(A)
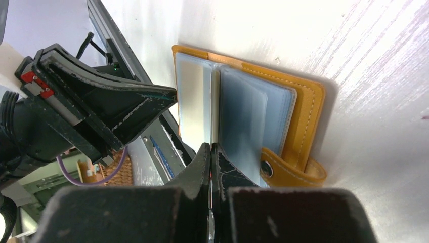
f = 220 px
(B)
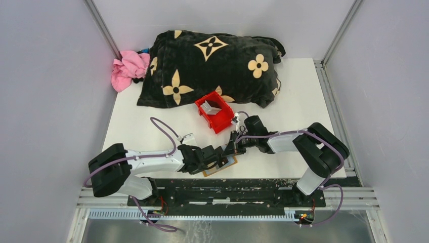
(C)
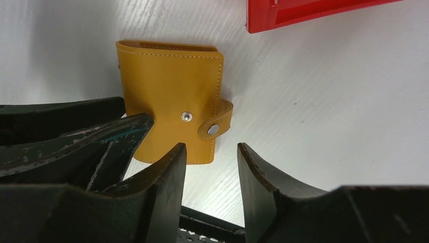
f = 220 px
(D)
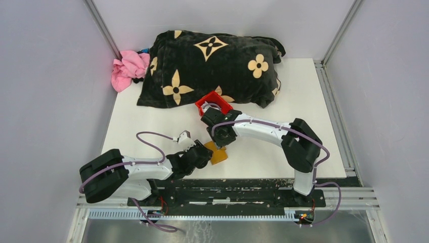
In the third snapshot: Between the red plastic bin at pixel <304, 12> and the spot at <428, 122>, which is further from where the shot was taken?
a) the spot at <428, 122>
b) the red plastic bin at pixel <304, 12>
a

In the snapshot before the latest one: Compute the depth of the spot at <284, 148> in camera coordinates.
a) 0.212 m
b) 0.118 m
a

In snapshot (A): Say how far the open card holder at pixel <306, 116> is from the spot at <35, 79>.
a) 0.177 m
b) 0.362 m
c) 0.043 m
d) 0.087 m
a

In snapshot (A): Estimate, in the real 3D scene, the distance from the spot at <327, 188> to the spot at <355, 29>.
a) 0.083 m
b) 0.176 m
a

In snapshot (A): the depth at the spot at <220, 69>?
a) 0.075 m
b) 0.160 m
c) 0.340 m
b

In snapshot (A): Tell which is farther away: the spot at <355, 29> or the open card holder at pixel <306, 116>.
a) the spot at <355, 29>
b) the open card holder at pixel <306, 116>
b

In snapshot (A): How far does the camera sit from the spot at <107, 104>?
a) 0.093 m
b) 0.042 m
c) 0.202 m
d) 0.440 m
c

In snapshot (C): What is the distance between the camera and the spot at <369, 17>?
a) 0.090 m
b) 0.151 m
b

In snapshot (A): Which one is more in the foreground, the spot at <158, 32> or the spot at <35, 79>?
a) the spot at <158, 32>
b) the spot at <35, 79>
b

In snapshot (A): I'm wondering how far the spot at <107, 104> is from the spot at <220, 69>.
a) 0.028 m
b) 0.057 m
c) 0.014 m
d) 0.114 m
d

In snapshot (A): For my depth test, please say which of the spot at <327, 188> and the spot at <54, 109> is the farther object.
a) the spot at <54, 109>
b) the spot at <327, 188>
a

